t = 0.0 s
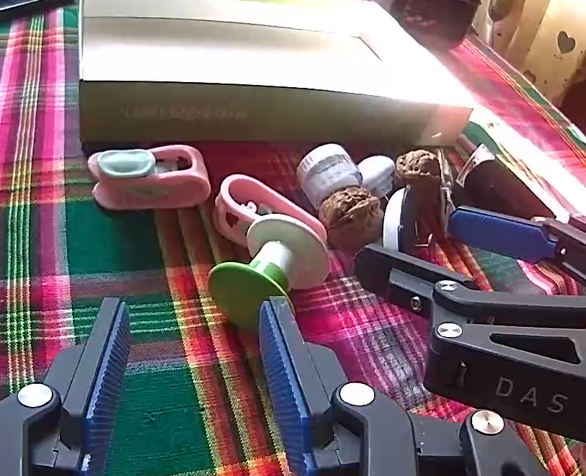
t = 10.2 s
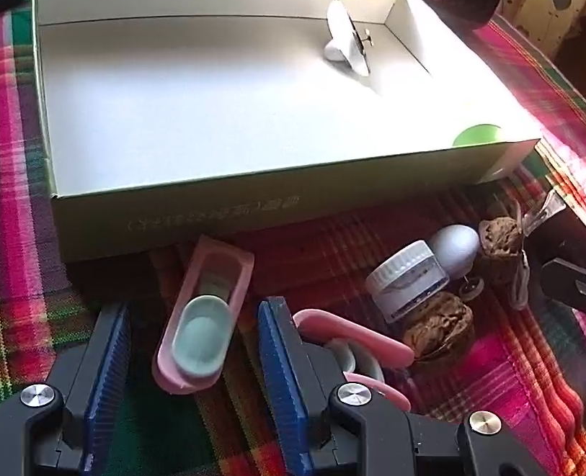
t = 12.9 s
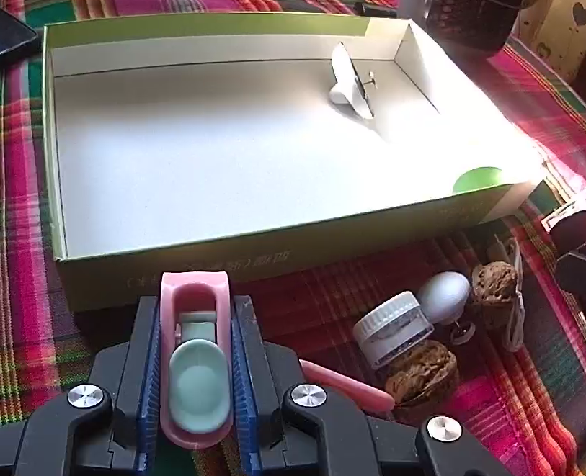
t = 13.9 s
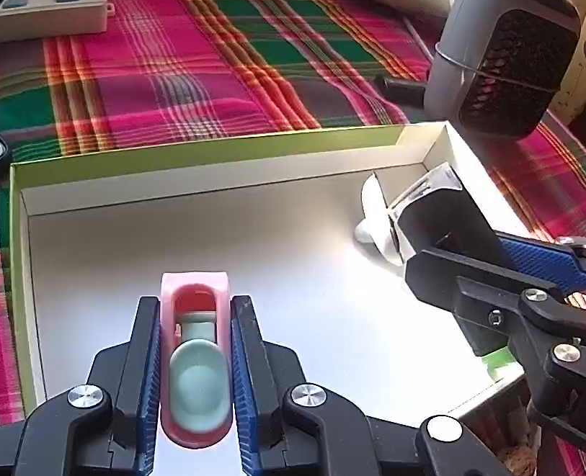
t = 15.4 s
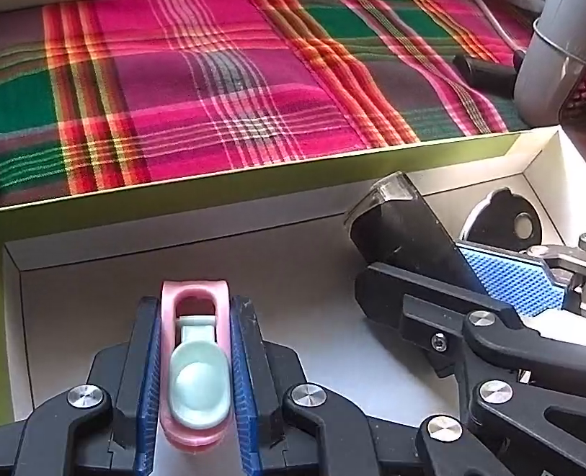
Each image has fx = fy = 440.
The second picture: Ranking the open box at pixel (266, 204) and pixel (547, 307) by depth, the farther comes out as pixel (547, 307).
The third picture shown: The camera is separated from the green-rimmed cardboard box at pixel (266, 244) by 15.1 centimeters.
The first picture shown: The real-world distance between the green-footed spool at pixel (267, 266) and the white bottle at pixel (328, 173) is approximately 6.5 centimeters.
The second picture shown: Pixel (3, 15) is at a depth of 18.3 centimeters.
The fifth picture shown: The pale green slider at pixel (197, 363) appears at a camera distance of 10.0 centimeters.
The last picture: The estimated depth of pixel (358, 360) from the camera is 14.1 centimeters.
